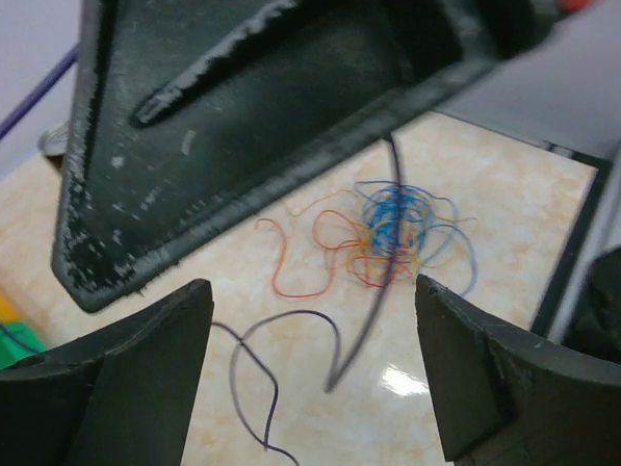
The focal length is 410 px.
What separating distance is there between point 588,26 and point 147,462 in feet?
1.974

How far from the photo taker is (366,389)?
391 millimetres

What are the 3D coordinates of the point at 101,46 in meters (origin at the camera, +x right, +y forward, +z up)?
(-0.033, 0.064, 0.030)

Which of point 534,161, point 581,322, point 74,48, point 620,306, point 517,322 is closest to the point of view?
point 620,306

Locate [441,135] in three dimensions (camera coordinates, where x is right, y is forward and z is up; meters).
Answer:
(0.185, 0.574, 0.137)

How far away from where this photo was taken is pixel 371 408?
0.382 metres

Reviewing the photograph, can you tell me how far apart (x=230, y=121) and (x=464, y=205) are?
48.1cm

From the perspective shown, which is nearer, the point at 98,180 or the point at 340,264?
the point at 98,180

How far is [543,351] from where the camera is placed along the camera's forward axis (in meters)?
0.080

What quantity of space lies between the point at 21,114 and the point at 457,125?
637 millimetres

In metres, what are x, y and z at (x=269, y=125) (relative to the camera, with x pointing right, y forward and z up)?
(-0.007, 0.068, 0.018)

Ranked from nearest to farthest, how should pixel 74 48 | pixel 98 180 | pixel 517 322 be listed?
pixel 98 180 → pixel 517 322 → pixel 74 48

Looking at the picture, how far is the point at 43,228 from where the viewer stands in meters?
0.536

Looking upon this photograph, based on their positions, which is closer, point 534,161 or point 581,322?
point 581,322

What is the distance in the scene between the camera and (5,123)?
0.579m

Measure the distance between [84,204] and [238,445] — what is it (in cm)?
36.4

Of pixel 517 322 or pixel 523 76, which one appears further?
pixel 523 76

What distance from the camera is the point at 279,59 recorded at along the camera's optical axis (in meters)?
0.066

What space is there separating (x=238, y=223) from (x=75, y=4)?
0.699 metres

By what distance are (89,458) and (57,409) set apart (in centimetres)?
1.7

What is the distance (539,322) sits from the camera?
0.415 meters

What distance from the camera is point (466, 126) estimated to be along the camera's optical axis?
582mm

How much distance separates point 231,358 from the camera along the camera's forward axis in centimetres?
41.9
